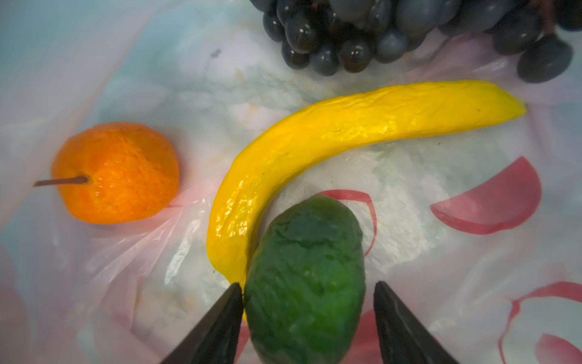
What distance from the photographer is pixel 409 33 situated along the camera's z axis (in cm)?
9.2

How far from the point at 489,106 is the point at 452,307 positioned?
0.107 metres

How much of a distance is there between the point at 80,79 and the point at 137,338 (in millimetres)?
171

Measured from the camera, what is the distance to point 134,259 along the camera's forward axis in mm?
136

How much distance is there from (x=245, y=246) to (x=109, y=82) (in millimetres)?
147

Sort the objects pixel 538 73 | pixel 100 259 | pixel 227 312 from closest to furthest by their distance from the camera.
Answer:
pixel 227 312
pixel 538 73
pixel 100 259

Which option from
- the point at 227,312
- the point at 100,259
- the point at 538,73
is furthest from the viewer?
the point at 100,259

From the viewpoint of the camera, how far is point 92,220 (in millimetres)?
105

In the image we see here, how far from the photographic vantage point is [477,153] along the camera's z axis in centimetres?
12.2

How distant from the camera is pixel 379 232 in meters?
0.125

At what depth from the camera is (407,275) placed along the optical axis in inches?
4.83

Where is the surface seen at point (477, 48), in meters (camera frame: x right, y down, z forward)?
(0.103, -0.073, 0.123)

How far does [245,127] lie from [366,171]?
8.2cm

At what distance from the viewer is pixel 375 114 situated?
0.327 ft

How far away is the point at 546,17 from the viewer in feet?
0.323

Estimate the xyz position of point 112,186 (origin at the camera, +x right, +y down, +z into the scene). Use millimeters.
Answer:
(-95, 4, 100)

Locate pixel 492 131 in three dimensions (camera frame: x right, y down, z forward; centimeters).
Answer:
(11.1, -2.5, 12.2)

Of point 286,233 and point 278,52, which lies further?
point 278,52

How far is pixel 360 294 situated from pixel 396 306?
0.013 meters

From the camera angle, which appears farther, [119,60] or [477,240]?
[119,60]

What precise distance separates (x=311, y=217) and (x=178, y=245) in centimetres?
10.2

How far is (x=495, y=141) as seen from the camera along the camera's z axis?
122 mm

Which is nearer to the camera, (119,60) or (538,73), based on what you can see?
(538,73)
